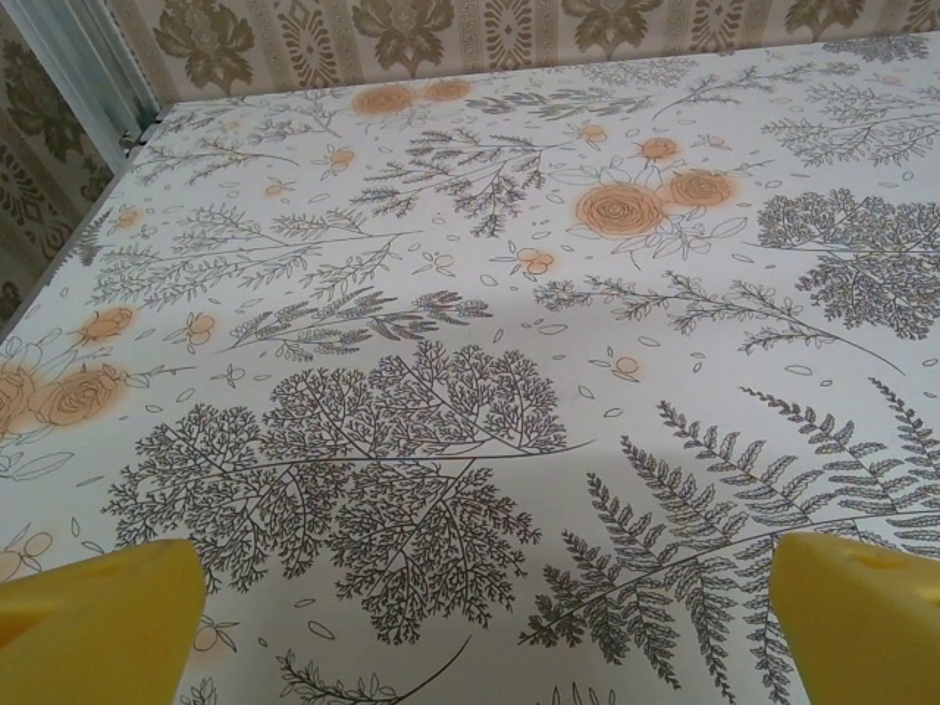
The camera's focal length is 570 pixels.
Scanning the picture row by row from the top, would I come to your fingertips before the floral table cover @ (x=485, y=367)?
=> no
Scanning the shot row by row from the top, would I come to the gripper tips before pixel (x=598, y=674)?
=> yes
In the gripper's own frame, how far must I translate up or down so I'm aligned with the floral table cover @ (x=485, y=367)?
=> down by 3cm
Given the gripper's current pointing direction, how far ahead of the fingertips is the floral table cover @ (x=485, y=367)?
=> about 12cm
